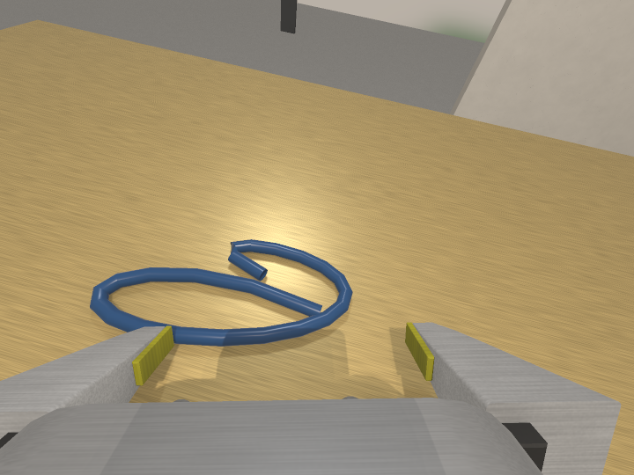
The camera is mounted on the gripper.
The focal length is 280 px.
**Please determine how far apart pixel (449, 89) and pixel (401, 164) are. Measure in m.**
2.732 metres

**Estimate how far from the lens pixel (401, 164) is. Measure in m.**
0.226 metres

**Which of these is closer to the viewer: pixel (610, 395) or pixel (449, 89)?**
Pixel (610, 395)

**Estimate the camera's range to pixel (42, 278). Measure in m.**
0.130 metres

